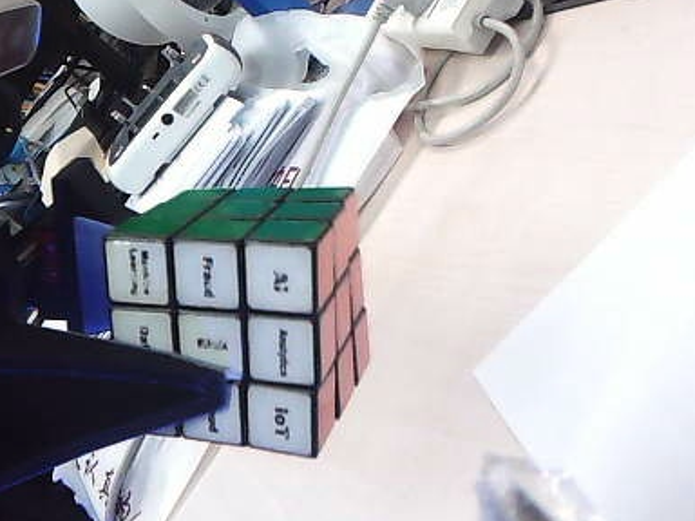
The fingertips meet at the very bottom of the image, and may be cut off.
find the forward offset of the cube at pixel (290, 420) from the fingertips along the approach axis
3.3 in.
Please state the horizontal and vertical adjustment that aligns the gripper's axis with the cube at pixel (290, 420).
0.6 in to the right and 3.1 in down.
